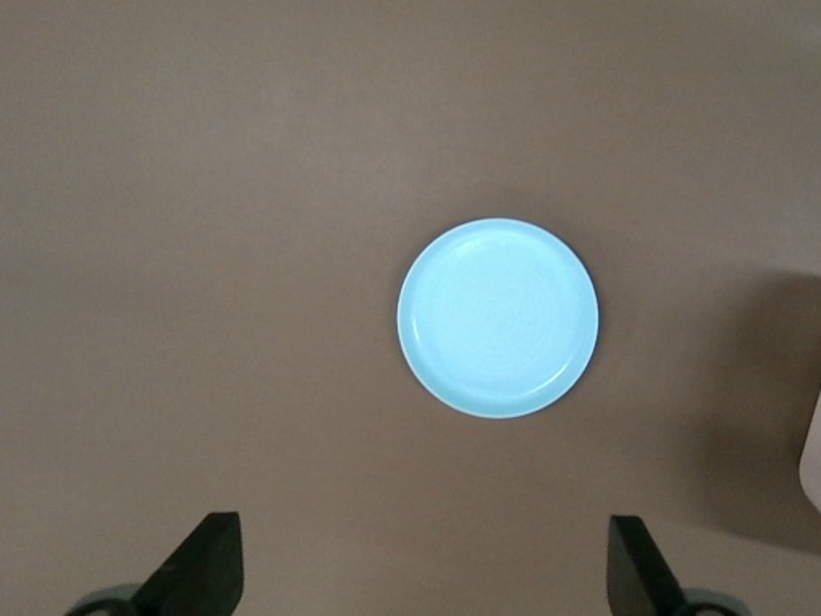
In this image, the light blue plate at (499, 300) sits on the gripper's right.
Looking down the gripper's axis, the fingertips are behind the light blue plate by 42.8 centimetres.
The up/down offset of the light blue plate from the tool axis, in the gripper's own frame, is 3.8 centimetres up.
